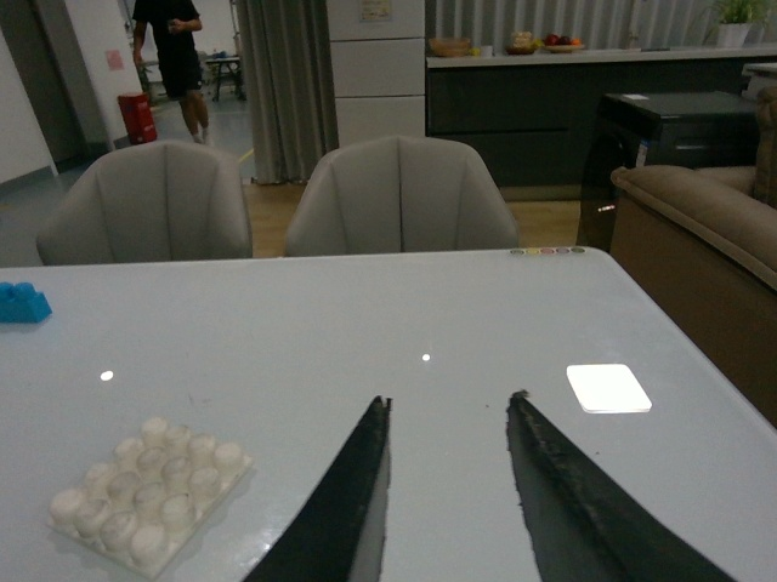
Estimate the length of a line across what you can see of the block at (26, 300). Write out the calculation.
True size ≈ 6.4 cm
Endpoints: (26, 283), (26, 323)
Apparent size = 323 − 283 = 40 px
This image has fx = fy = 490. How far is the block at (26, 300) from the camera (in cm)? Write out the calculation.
Distance = focal length × true size / apparent size = 490 × 6.4 / 40 = 78.4 cm
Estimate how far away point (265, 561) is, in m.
0.061
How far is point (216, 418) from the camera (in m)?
0.547
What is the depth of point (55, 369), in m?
0.640
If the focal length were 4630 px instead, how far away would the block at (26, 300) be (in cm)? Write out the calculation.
Distance = focal length × true size / apparent size = 4630 × 6.4 / 40 = 740.8 cm
